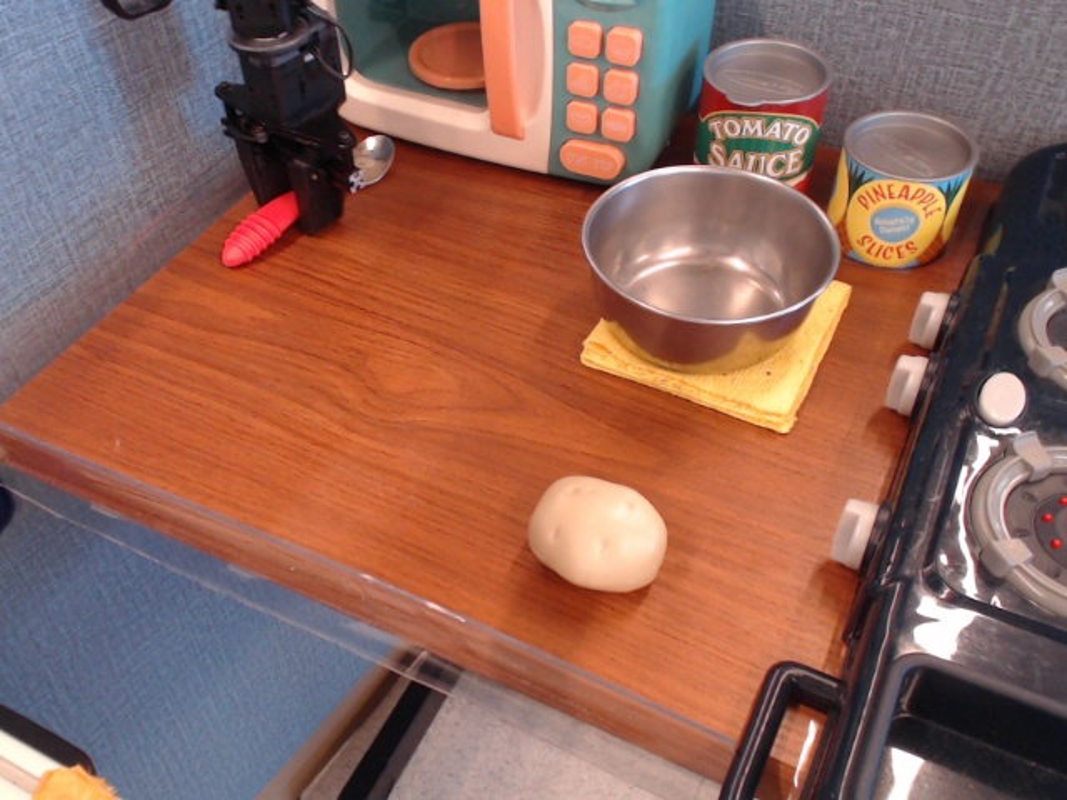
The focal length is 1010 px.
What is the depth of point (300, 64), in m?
0.516
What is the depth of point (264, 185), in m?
0.573
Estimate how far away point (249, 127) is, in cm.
55.5
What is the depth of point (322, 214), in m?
0.561
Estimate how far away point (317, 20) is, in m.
0.518
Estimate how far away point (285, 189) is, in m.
0.587
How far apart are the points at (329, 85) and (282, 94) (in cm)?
3.1
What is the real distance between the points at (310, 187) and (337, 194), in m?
0.030
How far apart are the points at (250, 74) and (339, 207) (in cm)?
8.5
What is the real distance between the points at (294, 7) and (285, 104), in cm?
4.7
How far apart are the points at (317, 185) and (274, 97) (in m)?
0.049
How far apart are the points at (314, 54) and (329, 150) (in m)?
0.048
